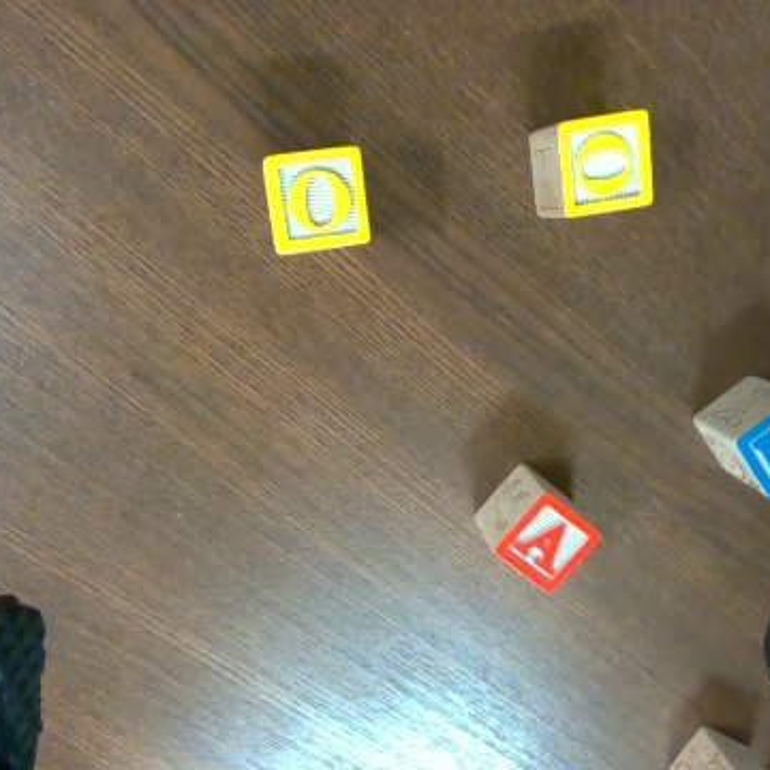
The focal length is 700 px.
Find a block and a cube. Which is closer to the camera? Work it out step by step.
Block: at (760, 428), depth ≈ 25.0 cm
Cube: at (589, 152), depth ≈ 22.1 cm
Compare the depths: 22.1 < 25.0
Closer to the camera: cube
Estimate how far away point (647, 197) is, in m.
0.226
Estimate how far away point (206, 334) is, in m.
0.253
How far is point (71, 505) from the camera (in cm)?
26.3
